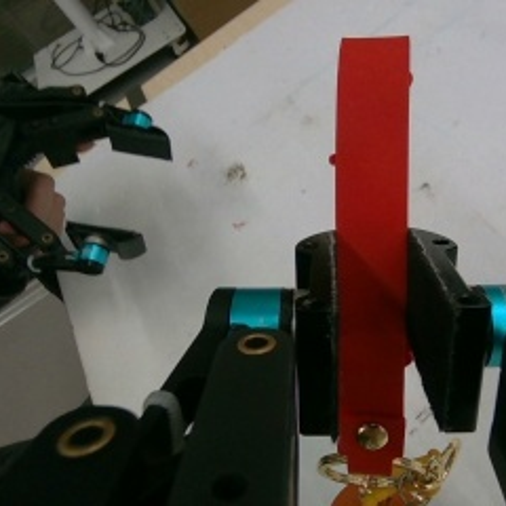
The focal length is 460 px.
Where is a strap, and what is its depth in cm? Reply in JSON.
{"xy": [374, 190], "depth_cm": 9.7}
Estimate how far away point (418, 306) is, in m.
0.093
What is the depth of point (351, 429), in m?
0.107
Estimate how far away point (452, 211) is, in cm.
28.4
